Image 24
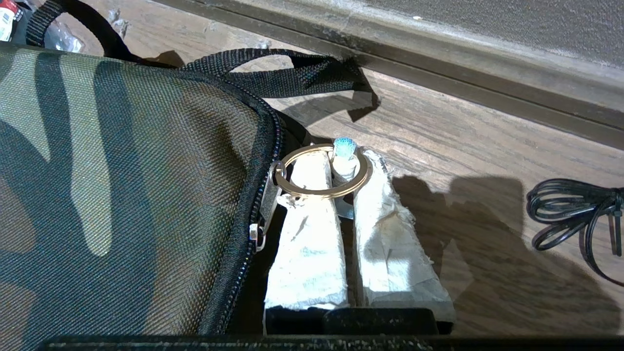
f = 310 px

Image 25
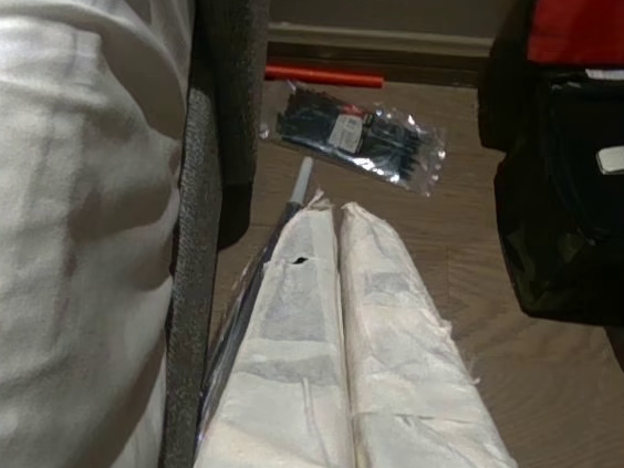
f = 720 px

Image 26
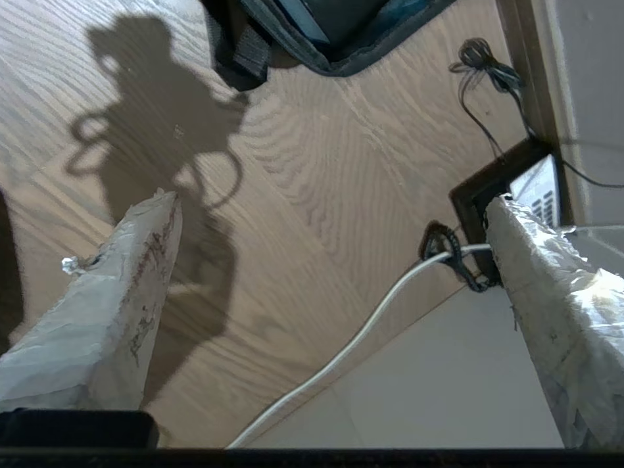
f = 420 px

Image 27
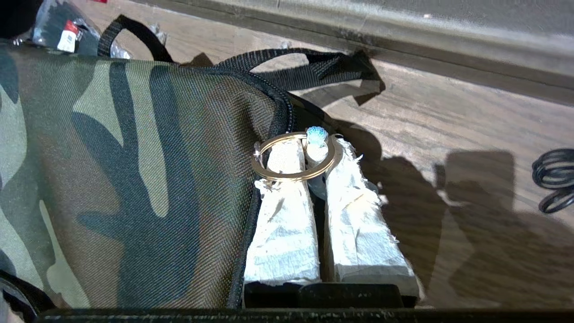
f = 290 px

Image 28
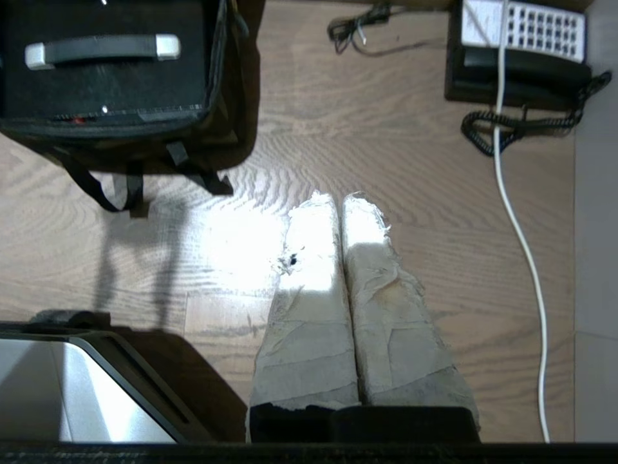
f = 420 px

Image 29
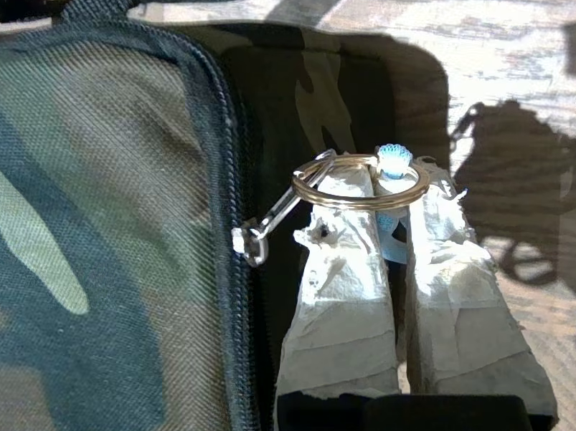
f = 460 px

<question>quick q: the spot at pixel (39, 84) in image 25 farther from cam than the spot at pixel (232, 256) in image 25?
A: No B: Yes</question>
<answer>A</answer>
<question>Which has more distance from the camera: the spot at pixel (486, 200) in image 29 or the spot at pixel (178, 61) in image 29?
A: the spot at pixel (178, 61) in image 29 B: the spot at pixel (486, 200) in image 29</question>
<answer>B</answer>
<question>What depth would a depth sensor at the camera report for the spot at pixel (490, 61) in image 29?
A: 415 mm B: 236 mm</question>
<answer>B</answer>
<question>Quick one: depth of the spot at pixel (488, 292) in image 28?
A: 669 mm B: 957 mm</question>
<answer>A</answer>
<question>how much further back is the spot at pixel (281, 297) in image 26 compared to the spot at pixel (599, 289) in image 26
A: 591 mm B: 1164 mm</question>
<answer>A</answer>
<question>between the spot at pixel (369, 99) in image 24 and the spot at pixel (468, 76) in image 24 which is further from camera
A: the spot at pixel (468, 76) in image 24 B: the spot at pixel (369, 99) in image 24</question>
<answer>B</answer>
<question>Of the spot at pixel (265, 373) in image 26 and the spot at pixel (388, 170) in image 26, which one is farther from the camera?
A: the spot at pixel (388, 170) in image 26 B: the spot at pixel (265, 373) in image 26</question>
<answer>B</answer>
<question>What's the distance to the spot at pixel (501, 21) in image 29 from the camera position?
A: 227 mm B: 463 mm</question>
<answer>A</answer>
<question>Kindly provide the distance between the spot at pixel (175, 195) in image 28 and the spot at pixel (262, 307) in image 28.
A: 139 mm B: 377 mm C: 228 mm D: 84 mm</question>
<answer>C</answer>
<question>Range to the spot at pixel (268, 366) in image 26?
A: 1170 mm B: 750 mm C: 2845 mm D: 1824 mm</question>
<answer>B</answer>
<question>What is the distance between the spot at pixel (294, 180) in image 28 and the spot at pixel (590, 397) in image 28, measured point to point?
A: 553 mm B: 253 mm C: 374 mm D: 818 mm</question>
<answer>A</answer>
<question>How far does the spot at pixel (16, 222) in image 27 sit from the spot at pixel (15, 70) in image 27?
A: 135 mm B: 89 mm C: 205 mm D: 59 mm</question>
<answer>A</answer>
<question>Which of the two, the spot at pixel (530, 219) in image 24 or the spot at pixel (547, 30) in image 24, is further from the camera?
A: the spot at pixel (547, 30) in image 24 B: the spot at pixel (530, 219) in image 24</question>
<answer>B</answer>
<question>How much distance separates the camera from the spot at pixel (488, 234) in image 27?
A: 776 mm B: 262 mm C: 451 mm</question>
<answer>B</answer>
